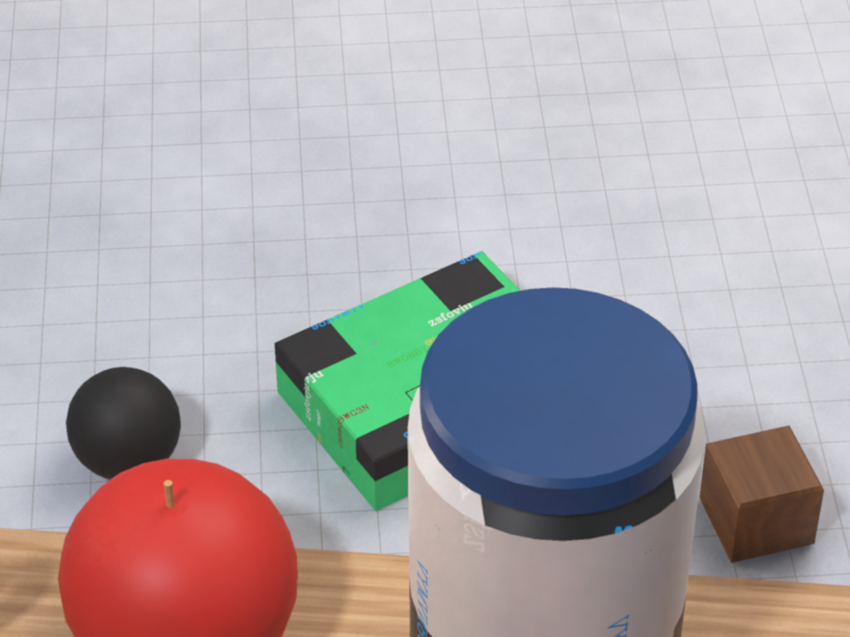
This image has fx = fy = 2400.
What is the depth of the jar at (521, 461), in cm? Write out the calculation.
Actual span ≈ 8.4 cm
Endpoints: (408, 461), (701, 461)
Span in the image = 701 - 408 = 293 px
Distance = focal length × actual span / span in the image = 2400 × 8.4 / 293 = 68.8 cm
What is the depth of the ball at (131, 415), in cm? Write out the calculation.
Actual span ≈ 3.9 cm
Endpoints: (68, 438), (174, 400)
Span in the image = √((174 - 68)² + (438 - 400)²) = 113 px
Distance = focal length × actual span / span in the image = 2400 × 3.9 / 113 = 82.8 cm
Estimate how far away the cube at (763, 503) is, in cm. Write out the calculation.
Actual span ≈ 4.1 cm
Endpoints: (747, 434), (775, 552)
Span in the image = √((775 - 747)² + (552 - 434)²) = 121 px
Distance = focal length × actual span / span in the image = 2400 × 4.1 / 121 = 81.3 cm
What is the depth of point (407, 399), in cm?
83.5
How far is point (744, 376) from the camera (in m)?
0.880
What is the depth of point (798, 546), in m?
0.820
